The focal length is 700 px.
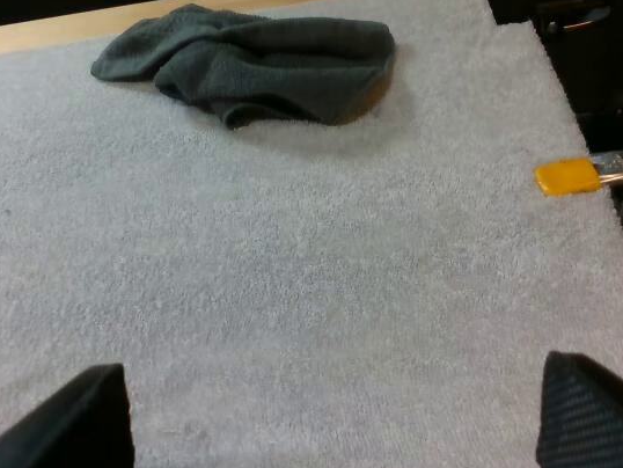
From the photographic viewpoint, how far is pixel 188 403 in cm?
38.1

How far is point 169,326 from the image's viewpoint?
1.374 ft

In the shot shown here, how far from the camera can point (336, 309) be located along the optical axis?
411mm

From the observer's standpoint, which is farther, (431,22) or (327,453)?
(431,22)

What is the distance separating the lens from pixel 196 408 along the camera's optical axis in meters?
0.378

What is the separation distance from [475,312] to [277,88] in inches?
8.67

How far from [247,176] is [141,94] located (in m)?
0.149

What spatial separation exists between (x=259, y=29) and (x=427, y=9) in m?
0.165

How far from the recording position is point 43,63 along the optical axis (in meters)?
0.644

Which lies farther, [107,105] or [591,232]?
[107,105]

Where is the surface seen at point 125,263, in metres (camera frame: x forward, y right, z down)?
(0.459, -0.121, 0.019)

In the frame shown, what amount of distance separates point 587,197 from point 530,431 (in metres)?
0.166

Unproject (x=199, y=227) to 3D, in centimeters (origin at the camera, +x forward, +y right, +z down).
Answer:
(47.3, -7.5, -0.4)

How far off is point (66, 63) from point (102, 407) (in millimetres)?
601

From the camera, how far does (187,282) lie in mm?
441

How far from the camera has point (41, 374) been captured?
0.406 metres

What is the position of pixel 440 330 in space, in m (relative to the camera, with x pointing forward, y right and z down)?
(0.392, 0.072, 0.054)

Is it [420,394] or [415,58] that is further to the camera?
[415,58]

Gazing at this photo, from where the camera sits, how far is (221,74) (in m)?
0.523

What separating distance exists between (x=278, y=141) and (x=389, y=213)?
0.373 feet

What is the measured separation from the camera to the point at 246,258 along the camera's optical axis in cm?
44.8
